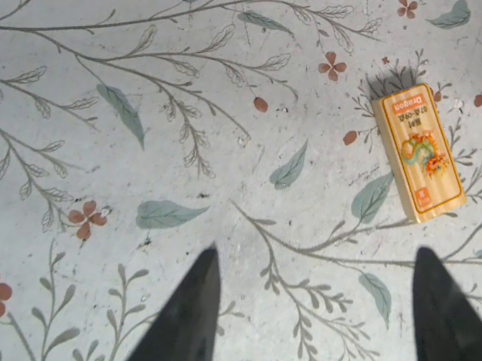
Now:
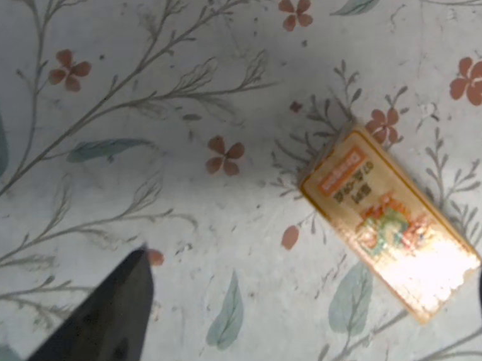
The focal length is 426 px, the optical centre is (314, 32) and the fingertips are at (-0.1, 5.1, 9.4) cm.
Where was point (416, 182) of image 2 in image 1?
[445, 135]
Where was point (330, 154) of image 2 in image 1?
[405, 90]
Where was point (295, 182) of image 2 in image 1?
[368, 103]
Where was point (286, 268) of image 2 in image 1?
[339, 156]
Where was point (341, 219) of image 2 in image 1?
[397, 132]
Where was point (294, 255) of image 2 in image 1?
[348, 150]
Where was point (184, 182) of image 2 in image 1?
[301, 68]
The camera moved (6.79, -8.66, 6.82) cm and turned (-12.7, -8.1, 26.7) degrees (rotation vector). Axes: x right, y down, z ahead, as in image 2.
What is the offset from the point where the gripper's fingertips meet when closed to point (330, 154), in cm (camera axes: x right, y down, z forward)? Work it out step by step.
Same point in image 1: (405, 90)
Lens distortion: small
Corrected for the turn = (405, 90) rotated by (12.7, 8.1, -26.7) degrees = (464, -65)
Shift in y = -65 - 154 = -219 px
Pixels from centre = -65 - 32 = -97 px
Depth = (focal length × move down - pixels from centre × move ahead) / shift = (426 × (-8.66) - (-97) × 6.82) / (-219) = (-3689.16 - (-661.54)) / (-219) = -3027.62 / (-219) = 13.8 cm
Right of the camera ≈ 0.5 cm
Down from the camera ≈ 3.7 cm
Offset = (right, down, depth) - fingertips = (0.5, 3.7, 13.8) - (-0.1, 5.1, 9.4) = (0.6, -1.4, 4.4) cm
Between the fingers? no
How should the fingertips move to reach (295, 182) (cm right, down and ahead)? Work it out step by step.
Same point in image 1: (368, 103)
Lens distortion: small
Corrected for the turn = (368, 103) rotated by (12.7, 8.1, -26.7) degrees = (434, -35)
Shift in y = -35 - 182 = -217 px
Pixels from centre = -35 - 32 = -67 px
Depth = (focal length × move down - pixels from centre × move ahead) / shift = (426 × (-8.66) - (-67) × 6.82) / (-217) = (-3689.16 - (-456.94)) / (-217) = -3232.22 / (-217) = 14.9 cm
Right of the camera ≈ -0.7 cm
Down from the camera ≈ 4.9 cm
Offset = (right, down, depth) - fingertips = (-0.7, 4.9, 14.9) - (-0.1, 5.1, 9.4) = (-0.6, -0.2, 5.5) cm
Between the fingers? no
